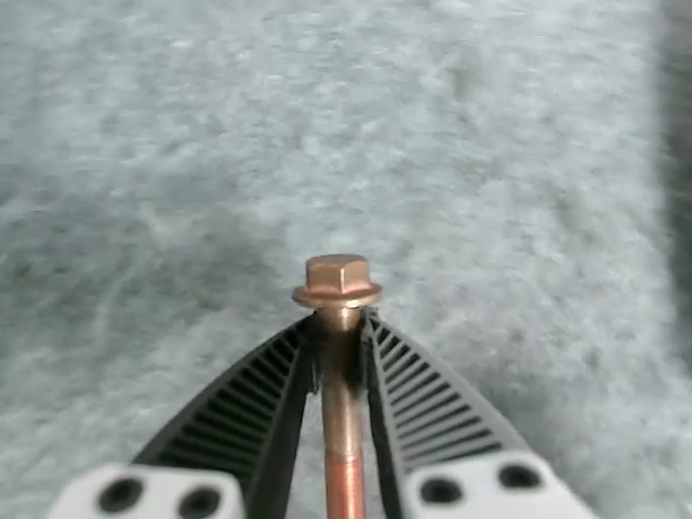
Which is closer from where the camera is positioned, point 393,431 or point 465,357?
point 393,431

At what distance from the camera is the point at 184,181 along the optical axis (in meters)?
0.17

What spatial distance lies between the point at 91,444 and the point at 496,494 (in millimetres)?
140

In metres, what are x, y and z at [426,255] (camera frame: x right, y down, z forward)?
(0.029, -0.002, 0.176)

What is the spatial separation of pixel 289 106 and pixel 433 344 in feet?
0.33

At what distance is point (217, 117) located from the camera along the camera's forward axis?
0.17 meters

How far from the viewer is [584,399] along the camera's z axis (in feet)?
0.58

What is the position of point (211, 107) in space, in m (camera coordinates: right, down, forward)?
(-0.048, -0.054, 0.173)

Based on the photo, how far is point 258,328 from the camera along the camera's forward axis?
0.551 feet

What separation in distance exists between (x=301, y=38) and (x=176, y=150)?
61 millimetres

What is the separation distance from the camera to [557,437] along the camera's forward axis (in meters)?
0.17

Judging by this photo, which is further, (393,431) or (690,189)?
(690,189)

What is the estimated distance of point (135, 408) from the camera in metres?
0.16

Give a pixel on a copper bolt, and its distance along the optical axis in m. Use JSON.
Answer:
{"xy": [341, 283], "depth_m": 0.119}

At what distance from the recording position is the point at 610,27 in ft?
0.63

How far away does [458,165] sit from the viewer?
0.591 ft

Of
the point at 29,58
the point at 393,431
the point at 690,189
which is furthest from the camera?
the point at 690,189

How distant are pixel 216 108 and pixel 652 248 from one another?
6.67 inches
